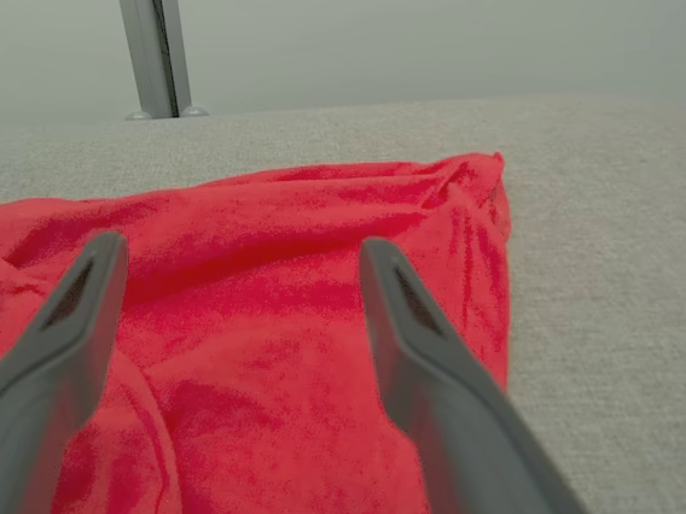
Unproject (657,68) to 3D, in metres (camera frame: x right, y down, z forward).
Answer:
(0.354, -0.216, 0.714)

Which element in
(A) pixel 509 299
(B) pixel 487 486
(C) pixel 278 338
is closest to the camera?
(B) pixel 487 486

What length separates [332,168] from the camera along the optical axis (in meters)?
0.300

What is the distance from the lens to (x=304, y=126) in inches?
15.23

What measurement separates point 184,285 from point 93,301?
0.476 ft

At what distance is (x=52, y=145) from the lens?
0.367 meters

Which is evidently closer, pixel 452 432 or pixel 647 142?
pixel 452 432

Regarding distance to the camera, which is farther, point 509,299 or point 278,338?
point 509,299

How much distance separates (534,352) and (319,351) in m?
0.080

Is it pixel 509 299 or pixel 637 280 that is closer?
pixel 509 299

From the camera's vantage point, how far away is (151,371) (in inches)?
7.47

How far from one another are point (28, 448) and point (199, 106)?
67.4 centimetres

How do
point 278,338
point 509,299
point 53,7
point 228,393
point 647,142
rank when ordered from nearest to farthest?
point 228,393 < point 278,338 < point 509,299 < point 647,142 < point 53,7

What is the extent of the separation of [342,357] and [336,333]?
12mm

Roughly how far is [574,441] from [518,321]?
5.2 cm

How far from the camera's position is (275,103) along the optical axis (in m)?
0.697

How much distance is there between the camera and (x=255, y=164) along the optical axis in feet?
1.100

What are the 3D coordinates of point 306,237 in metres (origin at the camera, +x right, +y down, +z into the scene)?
(-0.015, -0.008, 0.241)

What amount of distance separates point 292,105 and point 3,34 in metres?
0.346

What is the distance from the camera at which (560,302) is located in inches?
9.86

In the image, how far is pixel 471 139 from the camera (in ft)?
1.201

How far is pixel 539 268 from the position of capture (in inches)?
10.51

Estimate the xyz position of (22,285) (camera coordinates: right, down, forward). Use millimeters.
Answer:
(-111, 10, 191)
